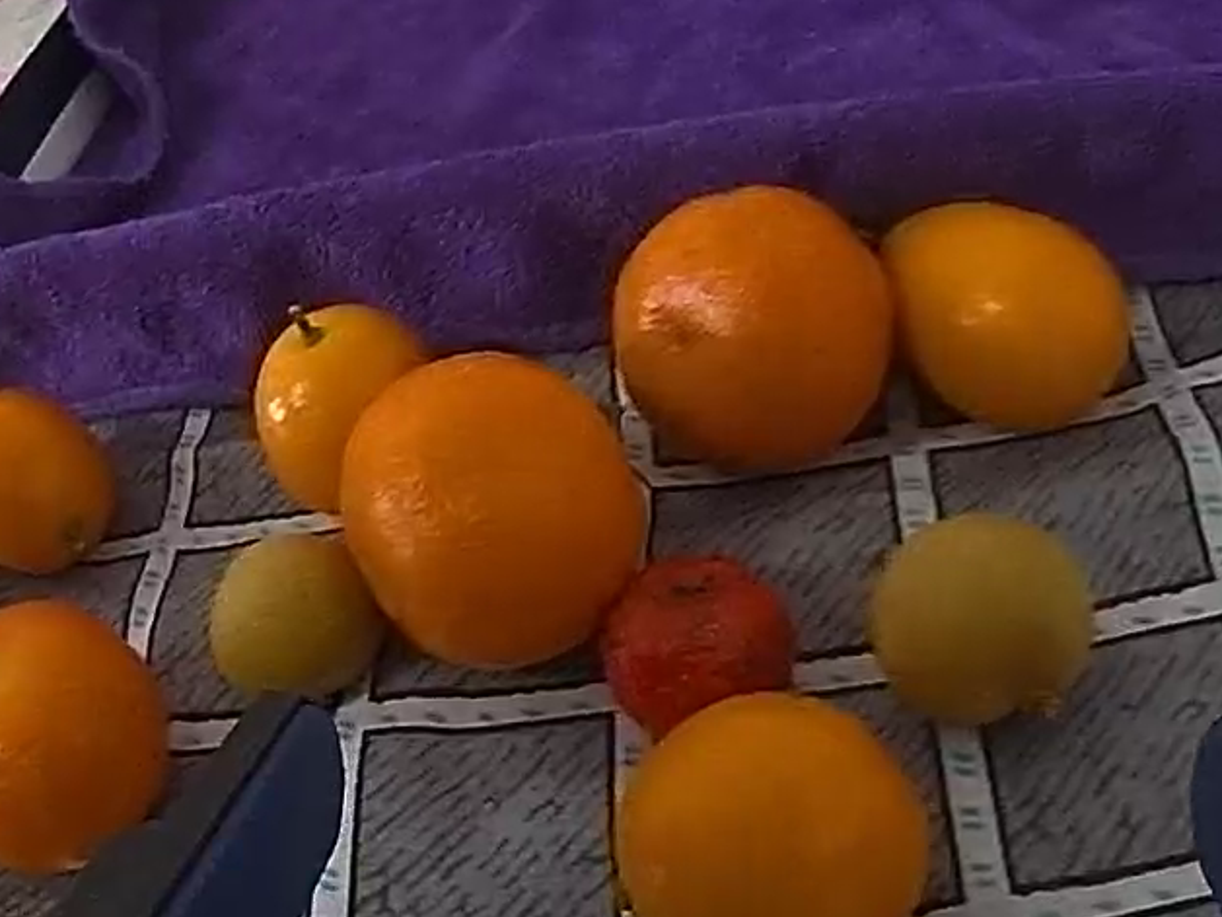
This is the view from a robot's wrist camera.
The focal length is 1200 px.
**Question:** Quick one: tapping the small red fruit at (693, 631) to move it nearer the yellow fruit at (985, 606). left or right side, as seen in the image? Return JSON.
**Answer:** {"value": "left"}

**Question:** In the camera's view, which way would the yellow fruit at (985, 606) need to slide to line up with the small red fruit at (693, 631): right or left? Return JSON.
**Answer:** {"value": "left"}

